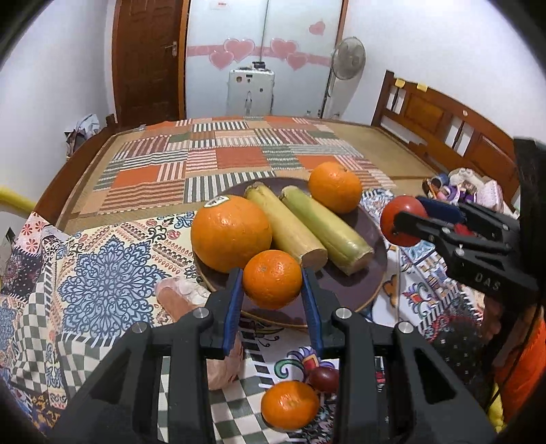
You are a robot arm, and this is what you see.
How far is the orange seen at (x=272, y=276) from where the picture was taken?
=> 10.3 cm.
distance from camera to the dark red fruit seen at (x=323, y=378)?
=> 11.2 cm.
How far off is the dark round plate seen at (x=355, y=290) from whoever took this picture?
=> 16.8 cm.
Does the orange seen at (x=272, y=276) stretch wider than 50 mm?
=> No.
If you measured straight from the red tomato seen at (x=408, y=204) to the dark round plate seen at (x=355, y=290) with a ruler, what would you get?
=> 9.1 cm.
